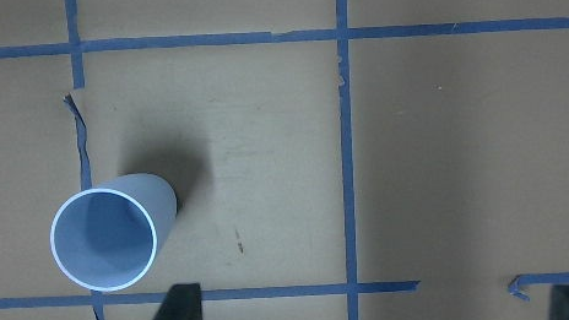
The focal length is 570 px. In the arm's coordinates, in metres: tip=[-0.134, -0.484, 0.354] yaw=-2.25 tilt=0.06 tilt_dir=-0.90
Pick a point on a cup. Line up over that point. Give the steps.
Cup: pixel (112, 227)
Going straight down, the gripper lands at: (338, 135)
Gap right in the picture ~ -0.204 m
Gap up in the picture ~ -0.075 m
Picture right, in the arm's axes = (cos(yaw), sin(yaw)) = (cos(-2.25), sin(-2.25)) = (-0.628, -0.778)
Picture up, in the arm's axes = (-sin(yaw), cos(yaw)) = (0.778, -0.628)
Move = gap right * picture right + gap up * picture up = -0.204 * (-0.628, -0.778) + (-0.075) * (0.778, -0.628) = (0.070, 0.206) m
Target = tip + move = (-0.134, -0.484) + (0.070, 0.206) = (-0.064, -0.278) m
Distance to move = sqrt(0.070**2 + 0.206**2) = 0.218 m
Lined up to begin with (within 0.02 m)? 0.218 >= 0.02, so no
